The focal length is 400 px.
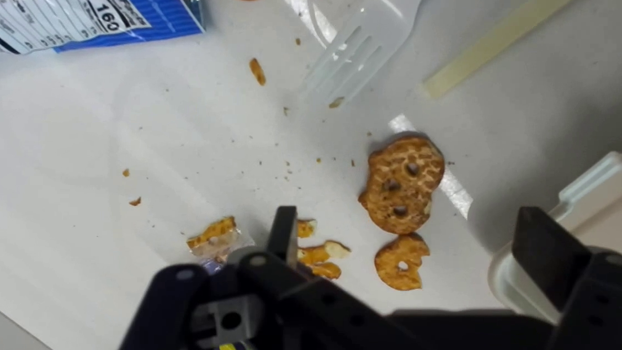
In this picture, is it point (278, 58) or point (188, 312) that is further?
point (278, 58)

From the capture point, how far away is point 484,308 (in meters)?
0.249

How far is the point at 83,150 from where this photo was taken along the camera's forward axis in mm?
251

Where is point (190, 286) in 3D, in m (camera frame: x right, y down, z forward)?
(-0.030, 0.028, 0.103)

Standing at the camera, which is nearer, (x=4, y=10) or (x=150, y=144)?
(x=4, y=10)

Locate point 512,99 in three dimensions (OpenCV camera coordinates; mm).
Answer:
(99, -37, 196)

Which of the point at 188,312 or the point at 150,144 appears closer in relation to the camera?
the point at 188,312

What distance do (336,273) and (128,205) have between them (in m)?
0.139

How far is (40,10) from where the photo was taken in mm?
190

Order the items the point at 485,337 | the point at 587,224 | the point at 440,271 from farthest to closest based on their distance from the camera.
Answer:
1. the point at 440,271
2. the point at 587,224
3. the point at 485,337

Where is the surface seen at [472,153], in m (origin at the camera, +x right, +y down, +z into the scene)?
(0.085, -0.011, 0.211)

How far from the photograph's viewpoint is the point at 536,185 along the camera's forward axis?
0.695ft

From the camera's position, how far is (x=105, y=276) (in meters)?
0.292

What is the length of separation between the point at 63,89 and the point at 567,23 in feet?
0.858

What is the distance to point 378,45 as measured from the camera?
0.637 feet

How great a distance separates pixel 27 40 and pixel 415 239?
0.224m

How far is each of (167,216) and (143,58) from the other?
0.097 m

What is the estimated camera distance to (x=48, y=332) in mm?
327

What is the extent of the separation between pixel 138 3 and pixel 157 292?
142mm

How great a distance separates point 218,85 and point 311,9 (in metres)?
0.063

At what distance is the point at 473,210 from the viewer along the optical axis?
224 mm

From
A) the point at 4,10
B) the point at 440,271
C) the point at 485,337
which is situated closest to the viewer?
the point at 485,337

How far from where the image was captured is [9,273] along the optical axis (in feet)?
1.003
